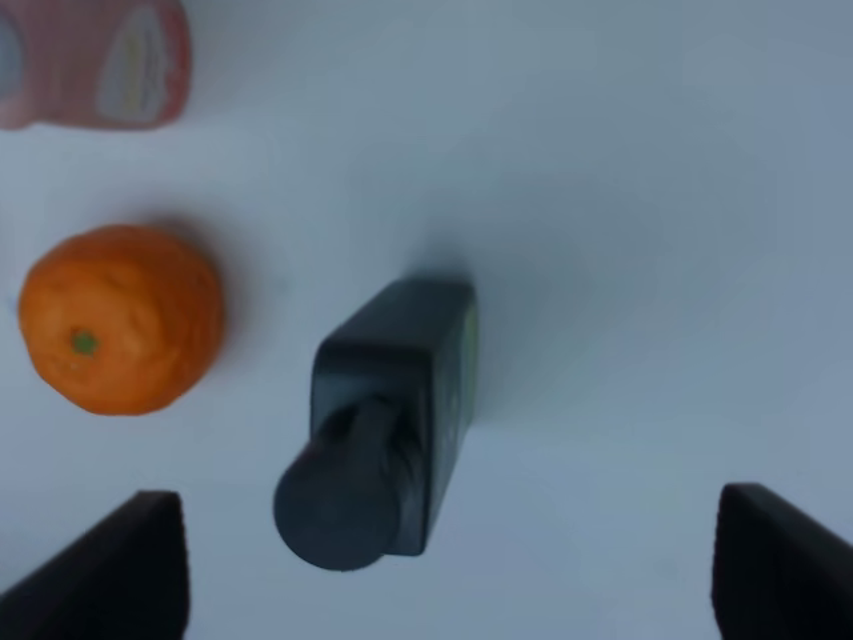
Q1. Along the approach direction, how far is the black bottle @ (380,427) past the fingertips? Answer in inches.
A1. Estimated 2.9 inches.

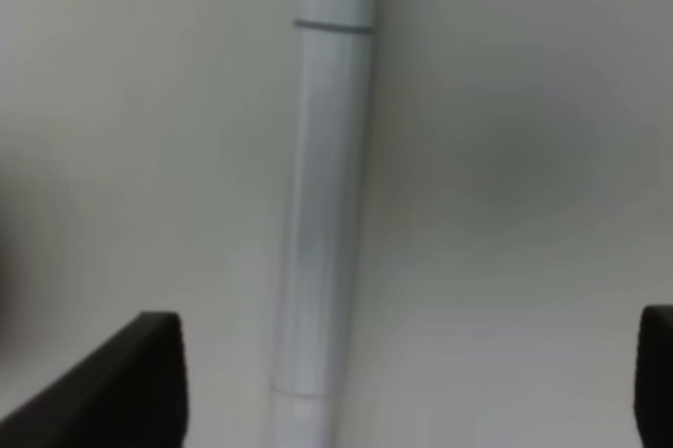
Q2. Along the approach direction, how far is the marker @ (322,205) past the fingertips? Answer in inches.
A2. Estimated 1.7 inches.

